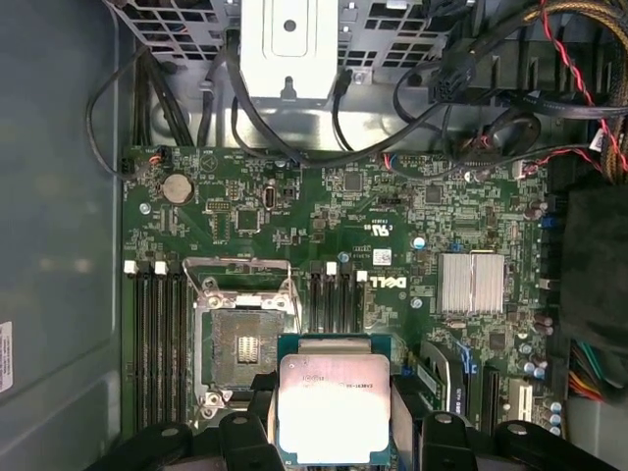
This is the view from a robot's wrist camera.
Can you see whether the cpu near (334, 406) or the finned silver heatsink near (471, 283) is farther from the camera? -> The finned silver heatsink
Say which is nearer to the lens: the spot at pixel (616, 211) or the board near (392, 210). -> The spot at pixel (616, 211)
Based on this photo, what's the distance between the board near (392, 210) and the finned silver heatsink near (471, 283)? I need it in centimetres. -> ~7.6 centimetres
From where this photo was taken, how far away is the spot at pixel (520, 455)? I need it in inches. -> ~3.7 inches
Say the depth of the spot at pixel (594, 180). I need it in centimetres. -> ~24.3 centimetres
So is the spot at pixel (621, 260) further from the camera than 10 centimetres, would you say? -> Yes
